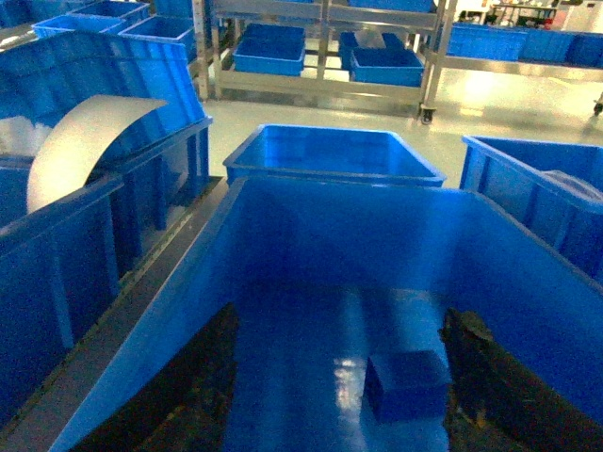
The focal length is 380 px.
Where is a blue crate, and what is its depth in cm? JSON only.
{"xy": [365, 155], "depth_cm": 90.7}
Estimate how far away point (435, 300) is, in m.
0.519
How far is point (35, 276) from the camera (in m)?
0.332
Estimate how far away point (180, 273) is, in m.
0.265
